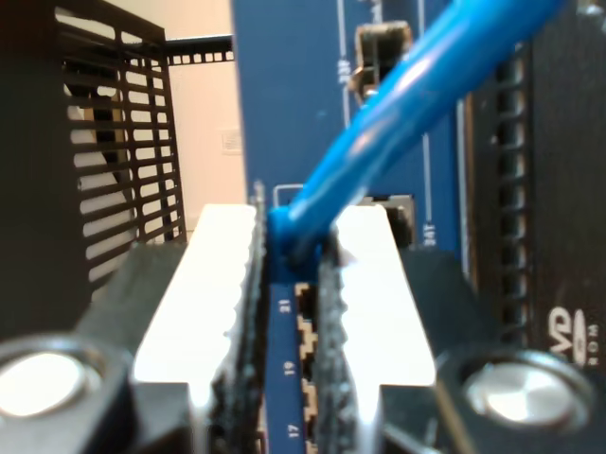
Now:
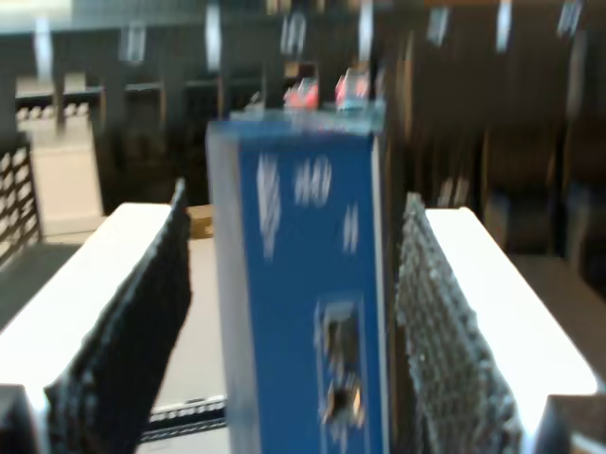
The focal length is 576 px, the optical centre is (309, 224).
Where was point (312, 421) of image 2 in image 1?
[327, 107]
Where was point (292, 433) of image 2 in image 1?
[291, 124]
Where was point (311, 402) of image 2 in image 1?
[326, 71]
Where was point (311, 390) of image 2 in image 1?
[326, 48]
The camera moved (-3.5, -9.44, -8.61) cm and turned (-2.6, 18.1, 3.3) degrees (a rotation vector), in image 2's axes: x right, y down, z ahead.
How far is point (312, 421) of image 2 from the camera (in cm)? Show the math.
Match in image 1: (327, 107)
Lens distortion: small
Corrected for the turn = (327, 107) rotated by (2.6, -18.1, -3.3) degrees = (132, 78)
Shift in y = 78 - 421 = -343 px
Pixels from centre = 78 - 224 = -146 px
Depth = (focal length * move down - pixels from centre * move ahead) / shift = (576 * (-9.44) - (-146) * (-8.61)) / (-343) = (-5437.44 - 1257.06) / (-343) = -6694.5 / (-343) = 19.5 cm
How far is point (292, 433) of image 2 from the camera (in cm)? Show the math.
Match in image 1: (291, 124)
Lens distortion: small
Corrected for the turn = (291, 124) rotated by (2.6, -18.1, -3.3) degrees = (92, 96)
Shift in y = 96 - 433 = -337 px
Pixels from centre = 96 - 224 = -128 px
Depth = (focal length * move down - pixels from centre * move ahead) / shift = (576 * (-9.44) - (-128) * (-8.61)) / (-337) = (-5437.44 - 1102.08) / (-337) = -6539.52 / (-337) = 19.4 cm
